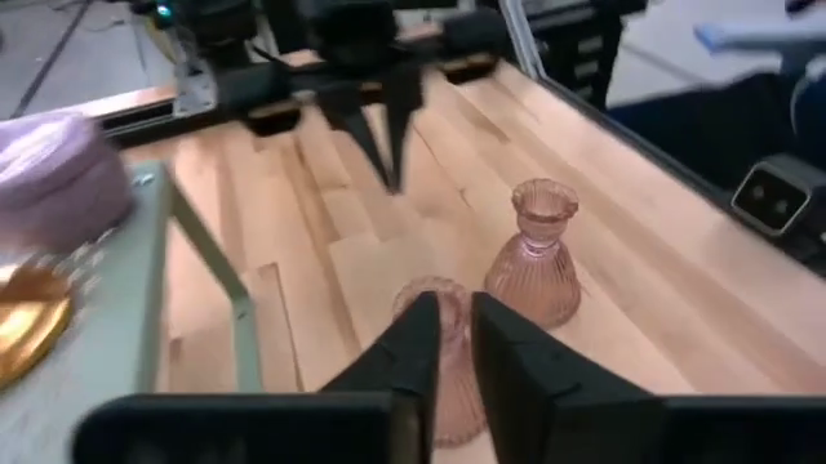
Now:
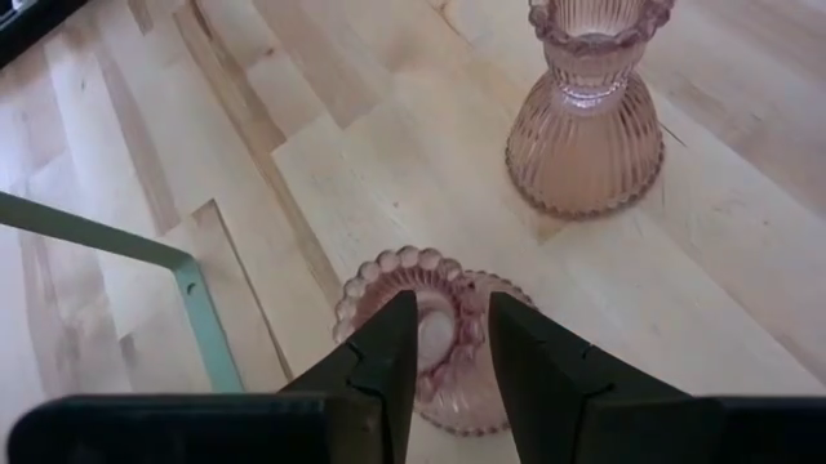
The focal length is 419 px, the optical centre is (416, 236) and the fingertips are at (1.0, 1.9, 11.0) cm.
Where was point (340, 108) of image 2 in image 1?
[382, 230]
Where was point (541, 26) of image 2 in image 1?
[516, 204]
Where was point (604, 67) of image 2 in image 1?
[546, 231]
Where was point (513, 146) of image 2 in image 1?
[489, 279]
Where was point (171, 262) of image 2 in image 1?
[235, 294]
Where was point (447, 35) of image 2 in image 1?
[462, 206]
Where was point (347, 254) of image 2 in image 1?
[366, 320]
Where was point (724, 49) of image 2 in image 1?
[622, 254]
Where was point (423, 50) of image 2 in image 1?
[446, 211]
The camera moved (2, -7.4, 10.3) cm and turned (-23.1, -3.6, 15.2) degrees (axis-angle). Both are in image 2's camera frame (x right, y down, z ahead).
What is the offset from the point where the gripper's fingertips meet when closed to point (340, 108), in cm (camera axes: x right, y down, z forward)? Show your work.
In image 1: (382, 230)
Lens distortion: small
Corrected for the turn = (382, 230) rotated by (23.1, 3.6, -15.2) degrees = (382, 59)
Parallax in y = 59 - 108 = -49 px
Pixels from centre = 59 - 236 = -177 px
Depth = (focal length · move down - pixels from centre · move ahead) / parallax = (419 · (-7.4) - (-177) · 10.3) / (-49) = (-3100.6 - (-1823.1)) / (-49) = -1277.5 / (-49) = 26.1 cm
Right of the camera = (x - centre x) · depth / focal length = (340 - 416) · 26.1 / 419 = -4.7 cm
Down from the camera = (y - centre y) · depth / focal length = (108 - 236) · 26.1 / 419 = -8.0 cm
Offset = (right, down, depth) - fingertips = (-4.7, -8.0, 26.1) - (1.0, 1.9, 11.0) = (-5.7, -9.9, 15.1) cm
Between the fingers? no
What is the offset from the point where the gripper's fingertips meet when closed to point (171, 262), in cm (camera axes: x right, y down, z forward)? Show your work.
In image 1: (235, 294)
Lens distortion: small
Corrected for the turn = (235, 294) rotated by (23.1, 3.6, -15.2) degrees = (263, 167)
Parallax in y = 167 - 262 = -95 px
Pixels from centre = 167 - 236 = -69 px
Depth = (focal length · move down - pixels from centre · move ahead) / parallax = (419 · (-7.4) - (-69) · 10.3) / (-95) = (-3100.6 - (-710.7)) / (-95) = -2389.9 / (-95) = 25.2 cm
Right of the camera ≈ -14.9 cm
Down from the camera ≈ 1.6 cm
Offset = (right, down, depth) - fingertips = (-14.9, 1.6, 25.2) - (1.0, 1.9, 11.0) = (-15.9, -0.3, 14.2) cm
Between the fingers? no
